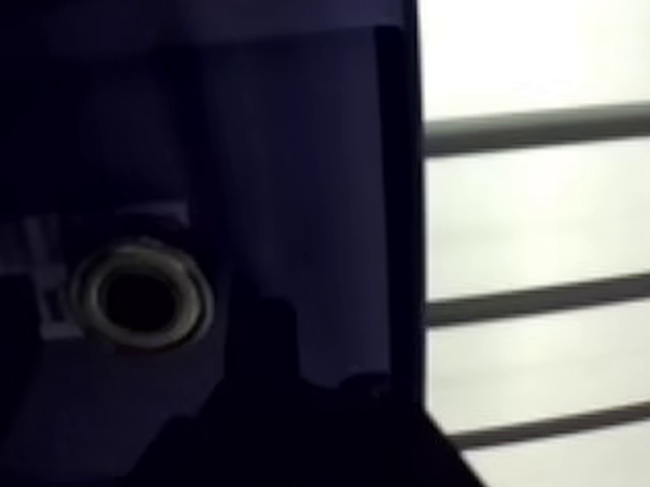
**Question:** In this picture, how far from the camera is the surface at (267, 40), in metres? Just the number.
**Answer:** 0.158

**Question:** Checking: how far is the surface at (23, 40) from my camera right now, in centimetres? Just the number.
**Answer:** 13.0

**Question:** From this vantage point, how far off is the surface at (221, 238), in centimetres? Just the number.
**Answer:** 18.1

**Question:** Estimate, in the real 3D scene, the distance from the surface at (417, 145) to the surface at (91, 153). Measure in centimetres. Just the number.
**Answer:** 7.2

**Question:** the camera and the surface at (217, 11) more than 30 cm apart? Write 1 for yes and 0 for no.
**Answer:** 0

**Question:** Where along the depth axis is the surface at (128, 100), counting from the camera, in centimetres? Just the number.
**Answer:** 16.3

